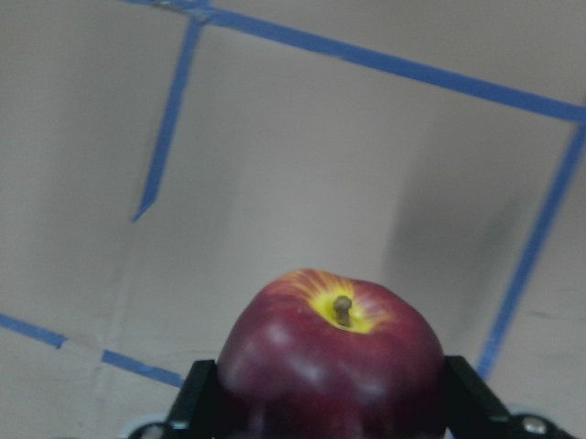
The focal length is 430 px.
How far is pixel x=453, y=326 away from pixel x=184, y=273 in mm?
Looks like 178mm.
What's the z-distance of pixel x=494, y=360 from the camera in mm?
I'd estimate 269mm.
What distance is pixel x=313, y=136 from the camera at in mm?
Looks like 265mm.
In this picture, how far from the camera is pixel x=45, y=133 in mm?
Approximately 286mm.
